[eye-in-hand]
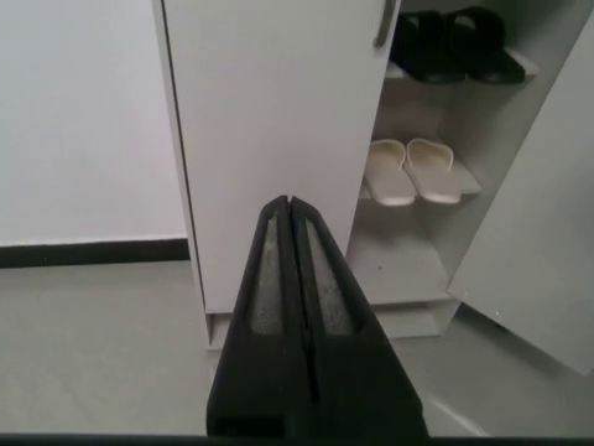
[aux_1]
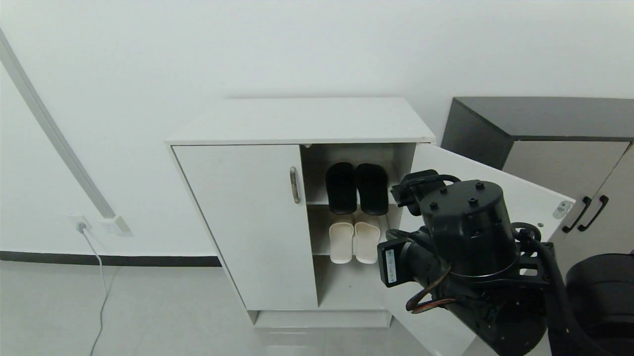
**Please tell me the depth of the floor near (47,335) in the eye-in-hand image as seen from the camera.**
Approximately 80.3 cm.

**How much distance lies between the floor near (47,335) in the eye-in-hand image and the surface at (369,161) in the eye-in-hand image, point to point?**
Approximately 73.8 cm.

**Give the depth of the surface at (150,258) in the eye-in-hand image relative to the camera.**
Approximately 94.5 cm.

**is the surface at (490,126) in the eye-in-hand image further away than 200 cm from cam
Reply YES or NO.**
NO.

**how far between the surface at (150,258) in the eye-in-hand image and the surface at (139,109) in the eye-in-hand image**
Approximately 37.7 cm.

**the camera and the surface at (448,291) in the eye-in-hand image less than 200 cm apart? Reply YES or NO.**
YES.

